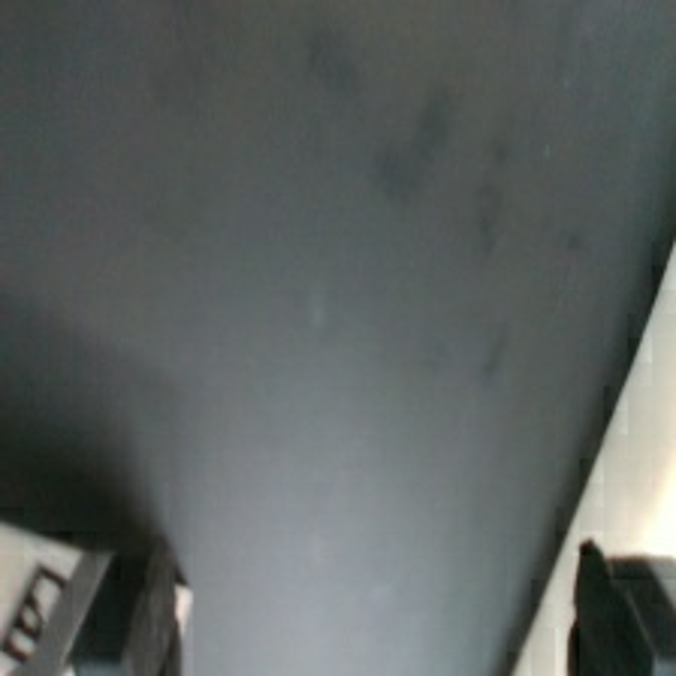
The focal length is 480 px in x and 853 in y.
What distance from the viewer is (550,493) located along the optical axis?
194 millimetres

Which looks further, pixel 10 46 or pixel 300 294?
pixel 300 294

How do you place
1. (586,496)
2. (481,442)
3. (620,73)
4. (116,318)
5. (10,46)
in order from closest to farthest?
(10,46) < (116,318) < (620,73) < (481,442) < (586,496)

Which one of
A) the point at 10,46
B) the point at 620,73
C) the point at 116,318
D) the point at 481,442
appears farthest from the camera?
the point at 481,442

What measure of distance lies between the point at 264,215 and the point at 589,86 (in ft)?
0.341

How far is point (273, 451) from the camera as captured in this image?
0.495ft

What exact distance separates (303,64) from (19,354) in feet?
0.275

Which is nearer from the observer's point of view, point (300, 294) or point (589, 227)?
point (300, 294)

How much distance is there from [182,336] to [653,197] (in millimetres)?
161

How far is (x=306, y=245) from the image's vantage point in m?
0.136

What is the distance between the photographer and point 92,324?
125 millimetres

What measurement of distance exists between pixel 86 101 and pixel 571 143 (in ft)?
0.458

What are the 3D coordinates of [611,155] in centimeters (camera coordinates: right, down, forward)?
(8.9, -3.3, 15.9)

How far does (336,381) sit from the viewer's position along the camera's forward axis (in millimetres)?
151

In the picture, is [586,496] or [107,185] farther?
[586,496]

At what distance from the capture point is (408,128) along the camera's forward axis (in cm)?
13.6

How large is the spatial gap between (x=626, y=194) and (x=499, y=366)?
0.178ft

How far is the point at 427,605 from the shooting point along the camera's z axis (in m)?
0.190

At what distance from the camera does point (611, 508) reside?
0.188m

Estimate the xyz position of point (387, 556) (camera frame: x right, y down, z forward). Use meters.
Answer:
(0.017, 0.047, 0.177)

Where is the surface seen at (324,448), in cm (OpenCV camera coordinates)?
(-0.6, 2.1, 15.6)

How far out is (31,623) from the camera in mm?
139

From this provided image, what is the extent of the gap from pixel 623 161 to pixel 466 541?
9.5cm
